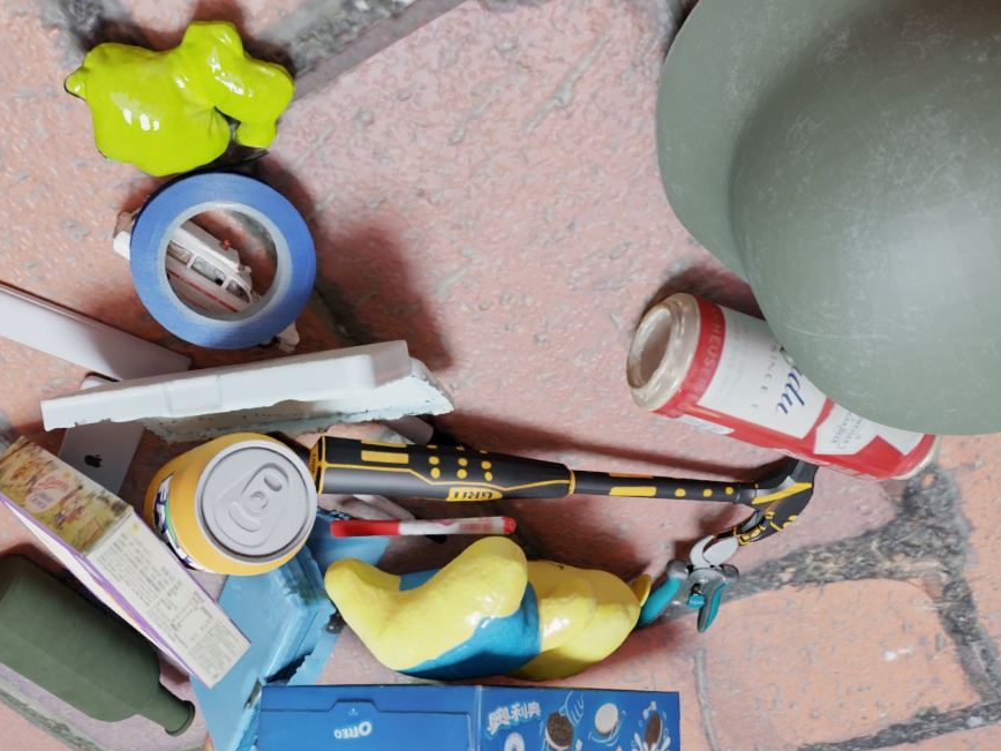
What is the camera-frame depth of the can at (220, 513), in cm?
62.8
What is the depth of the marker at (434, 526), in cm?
66.9
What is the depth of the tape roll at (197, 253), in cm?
54.3
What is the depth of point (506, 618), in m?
0.660
